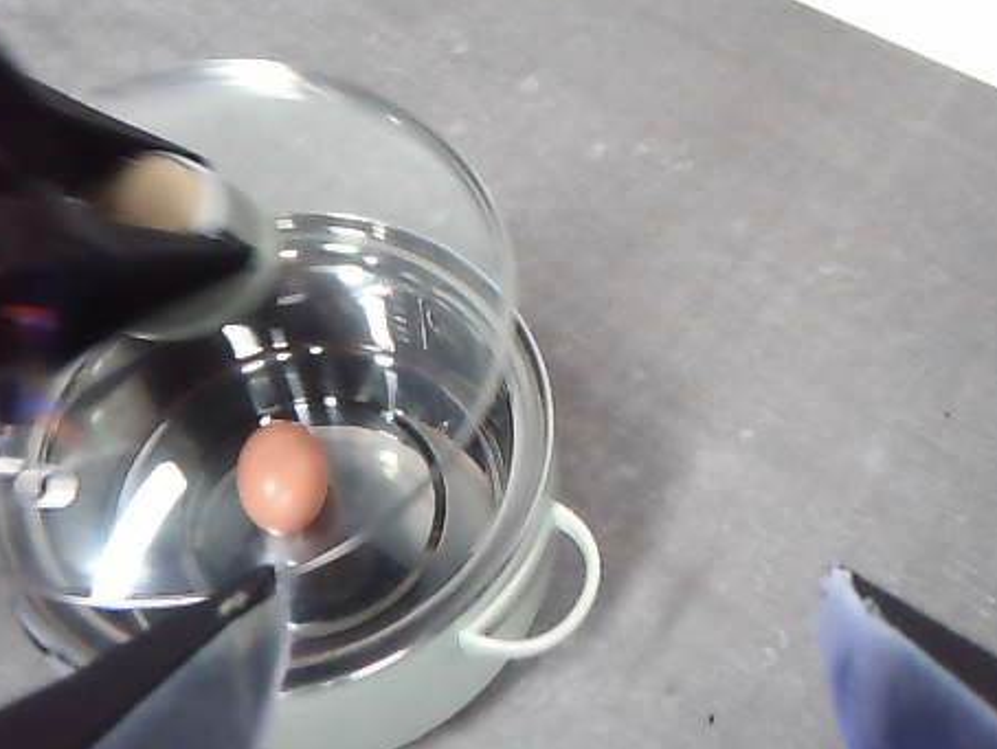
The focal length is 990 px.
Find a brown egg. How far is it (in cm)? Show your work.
Position in the image: (286, 479)
Endpoints: (283, 420), (283, 537)
Apparent size = 537 - 420 = 117 px
Physical size ≈ 5.5 cm
Distance = focal length · physical size / apparent size = 990 · 5.5 / 117 = 46.5 cm
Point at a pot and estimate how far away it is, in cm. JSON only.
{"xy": [497, 624], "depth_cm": 41.1}
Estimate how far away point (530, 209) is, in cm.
66.5
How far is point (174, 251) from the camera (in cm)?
32.3
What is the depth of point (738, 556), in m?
0.542
